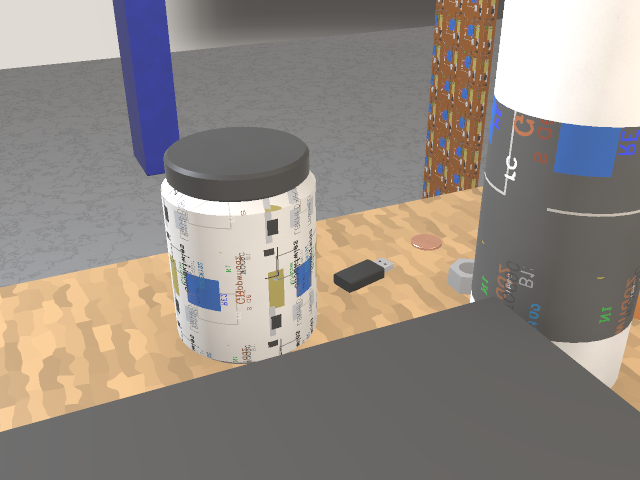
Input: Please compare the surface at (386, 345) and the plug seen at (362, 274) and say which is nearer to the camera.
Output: The surface at (386, 345)
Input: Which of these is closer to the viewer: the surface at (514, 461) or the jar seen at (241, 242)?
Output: The surface at (514, 461)
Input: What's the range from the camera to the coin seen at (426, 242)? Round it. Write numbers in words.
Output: Fifty-three centimetres
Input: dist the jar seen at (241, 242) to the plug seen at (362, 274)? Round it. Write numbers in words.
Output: Fourteen centimetres
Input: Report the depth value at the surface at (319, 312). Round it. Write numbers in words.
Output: Forty-five centimetres
